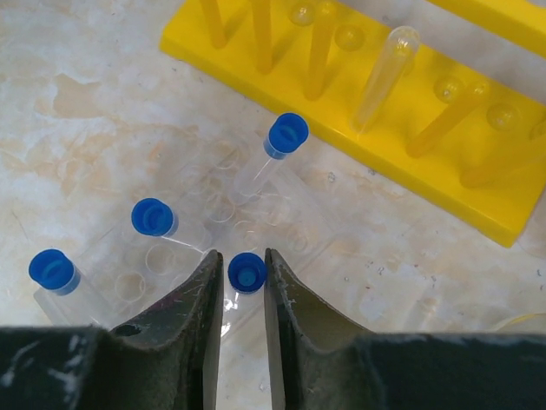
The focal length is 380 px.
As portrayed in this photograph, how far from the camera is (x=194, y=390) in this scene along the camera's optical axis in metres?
0.083

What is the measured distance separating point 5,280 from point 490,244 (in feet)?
0.900

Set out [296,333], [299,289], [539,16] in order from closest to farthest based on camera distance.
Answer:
[296,333] < [299,289] < [539,16]

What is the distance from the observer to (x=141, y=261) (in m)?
0.208

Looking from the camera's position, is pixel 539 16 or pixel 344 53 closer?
pixel 539 16

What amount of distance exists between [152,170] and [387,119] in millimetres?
138

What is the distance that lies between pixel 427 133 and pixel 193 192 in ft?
0.418

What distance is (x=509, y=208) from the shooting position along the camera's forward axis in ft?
0.651

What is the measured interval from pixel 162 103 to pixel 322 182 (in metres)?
0.109

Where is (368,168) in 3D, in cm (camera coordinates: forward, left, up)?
(21.9, -5.5, 2.1)

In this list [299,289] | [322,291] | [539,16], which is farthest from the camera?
[322,291]

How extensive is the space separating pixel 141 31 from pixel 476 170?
0.705 ft

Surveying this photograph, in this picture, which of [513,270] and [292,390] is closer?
[292,390]

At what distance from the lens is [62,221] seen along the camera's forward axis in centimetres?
21.4

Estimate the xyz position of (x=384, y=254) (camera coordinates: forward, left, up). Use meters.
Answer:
(0.209, -0.061, -0.027)

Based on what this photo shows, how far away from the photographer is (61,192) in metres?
0.218

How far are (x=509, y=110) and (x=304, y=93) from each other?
0.367 ft

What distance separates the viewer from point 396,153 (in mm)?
206

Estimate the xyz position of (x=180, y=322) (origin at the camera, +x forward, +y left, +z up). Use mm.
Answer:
(79, 20, -25)

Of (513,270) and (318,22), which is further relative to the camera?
(513,270)

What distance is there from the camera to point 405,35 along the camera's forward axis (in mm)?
137

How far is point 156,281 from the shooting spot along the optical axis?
20.5 cm

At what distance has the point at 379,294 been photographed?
0.204 m
